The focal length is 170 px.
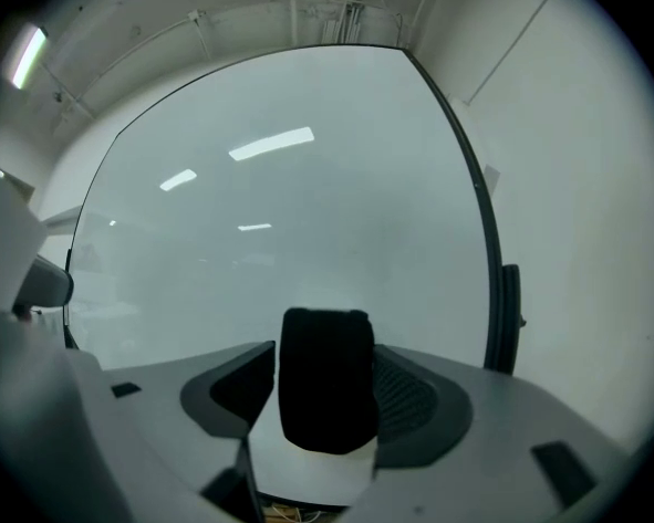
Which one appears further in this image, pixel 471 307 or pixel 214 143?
pixel 214 143

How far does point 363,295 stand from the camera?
129 millimetres

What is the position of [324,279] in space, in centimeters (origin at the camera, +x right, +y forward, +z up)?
(-0.2, 13.4, -1.4)

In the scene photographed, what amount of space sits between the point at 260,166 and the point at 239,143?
0.063 m

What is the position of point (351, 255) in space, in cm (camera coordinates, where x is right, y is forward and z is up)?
(2.0, 13.6, 0.5)

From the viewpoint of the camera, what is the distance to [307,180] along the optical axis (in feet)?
0.500

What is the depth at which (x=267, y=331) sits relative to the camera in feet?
0.425

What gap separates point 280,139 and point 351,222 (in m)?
0.136

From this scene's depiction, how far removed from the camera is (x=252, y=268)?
0.461ft

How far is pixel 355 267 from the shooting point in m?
0.134

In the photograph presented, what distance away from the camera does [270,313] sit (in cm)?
13.2

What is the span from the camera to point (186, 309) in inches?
5.46

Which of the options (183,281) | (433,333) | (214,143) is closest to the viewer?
(433,333)

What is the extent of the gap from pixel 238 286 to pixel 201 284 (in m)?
0.045

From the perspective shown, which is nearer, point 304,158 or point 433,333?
point 433,333

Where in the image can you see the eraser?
(327,370)

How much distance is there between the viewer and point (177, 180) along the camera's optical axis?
0.173 m

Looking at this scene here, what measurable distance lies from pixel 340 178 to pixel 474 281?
0.157m
